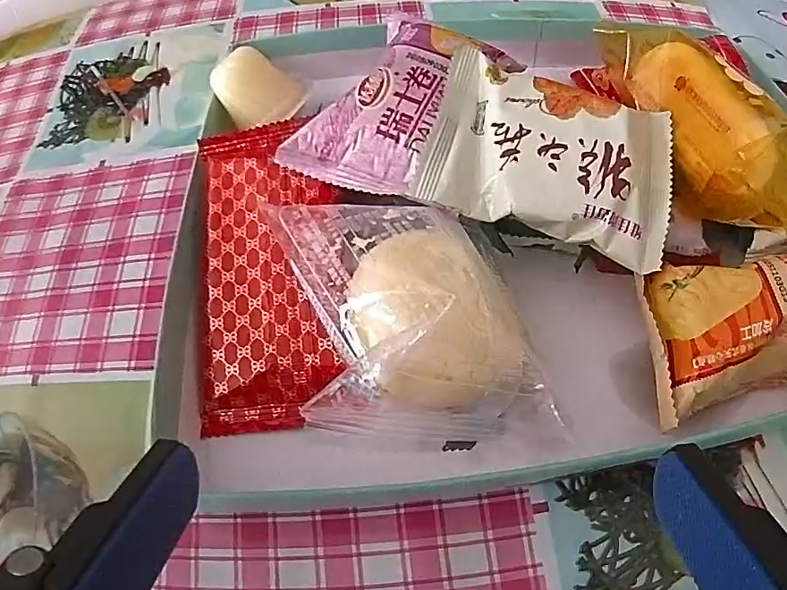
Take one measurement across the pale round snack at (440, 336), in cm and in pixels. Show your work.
Physical size ≈ 5.7 cm
Edges: (390, 237), (474, 404)
Apparent size = √((474 - 390)² + (404 - 237)²) = 187 px
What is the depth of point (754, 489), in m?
0.156
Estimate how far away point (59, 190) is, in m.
0.246
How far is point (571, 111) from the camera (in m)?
0.178
